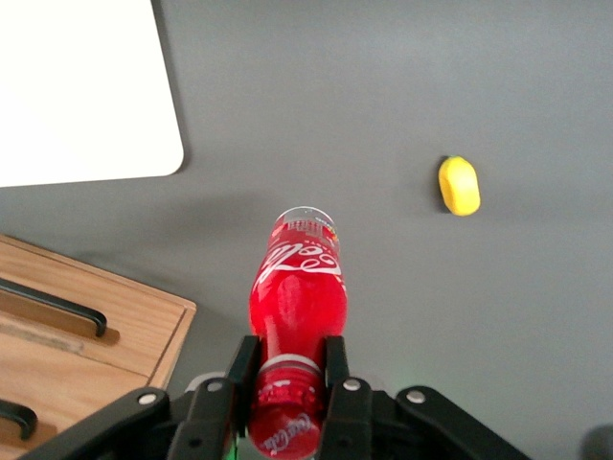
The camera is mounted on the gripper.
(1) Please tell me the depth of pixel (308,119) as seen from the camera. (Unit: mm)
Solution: Somewhere near 495 millimetres.
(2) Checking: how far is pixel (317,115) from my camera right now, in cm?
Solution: The depth is 49.3 centimetres.
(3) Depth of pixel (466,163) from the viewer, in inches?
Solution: Roughly 19.4 inches from the viewpoint.
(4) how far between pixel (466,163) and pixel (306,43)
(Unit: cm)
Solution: Around 25.9 centimetres, point to point.
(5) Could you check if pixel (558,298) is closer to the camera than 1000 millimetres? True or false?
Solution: True
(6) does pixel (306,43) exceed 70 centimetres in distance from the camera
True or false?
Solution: False
